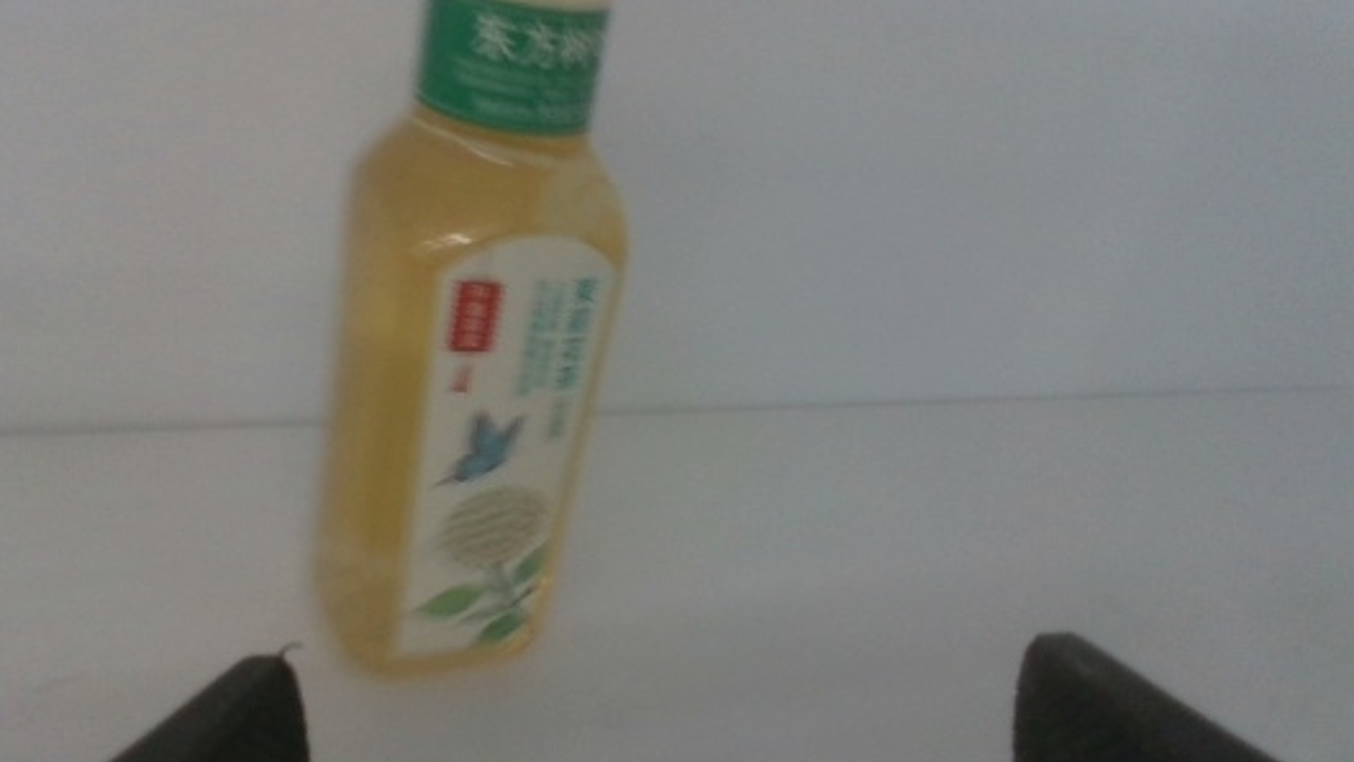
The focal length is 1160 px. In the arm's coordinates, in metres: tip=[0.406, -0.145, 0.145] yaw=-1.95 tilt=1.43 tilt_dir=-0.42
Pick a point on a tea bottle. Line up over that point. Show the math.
Tea bottle: pixel (475, 357)
Going straight down, the gripper lands: below the picture
Offset right in the picture ≈ -0.026 m
Offset up in the picture ≈ 0.148 m
Picture right, in the arm's axes = (cos(yaw), sin(yaw)) = (cos(-1.95), sin(-1.95)) = (-0.370, -0.929)
Picture up, in the arm's axes = (-sin(yaw), cos(yaw)) = (0.929, -0.370)
Move = offset right × picture right + offset up × picture up = -0.026 × (-0.370, -0.929) + 0.148 × (0.929, -0.370) = (0.147, -0.031) m
Goal = tip + move = (0.406, -0.145) + (0.147, -0.031) = (0.553, -0.176) m
Length of the move = √(0.147² + (-0.031)²) = 0.150 m
Lined up before the move (within 0.02 m)? 0.150 ≥ 0.02, so no
